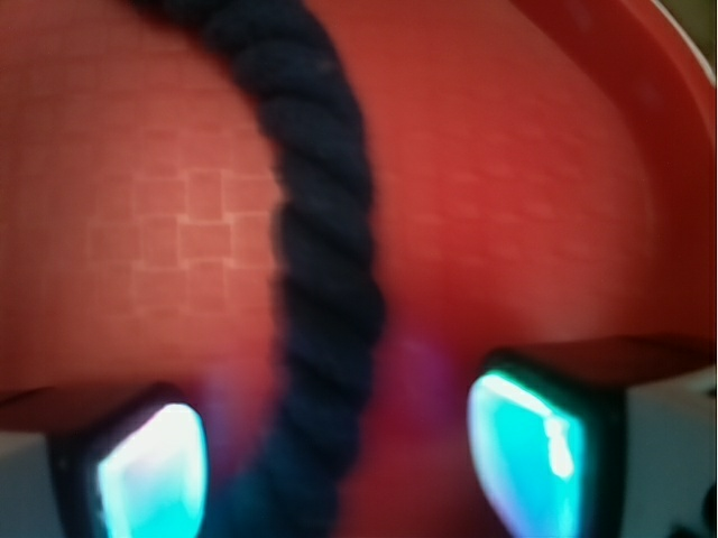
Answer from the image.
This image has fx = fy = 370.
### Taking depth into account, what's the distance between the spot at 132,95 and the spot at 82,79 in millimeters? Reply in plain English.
My estimate is 13 millimetres.

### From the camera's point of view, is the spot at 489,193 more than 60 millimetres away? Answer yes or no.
yes

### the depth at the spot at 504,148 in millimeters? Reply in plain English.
I'd estimate 83 millimetres.

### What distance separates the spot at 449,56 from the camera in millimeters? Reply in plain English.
It's about 83 millimetres away.

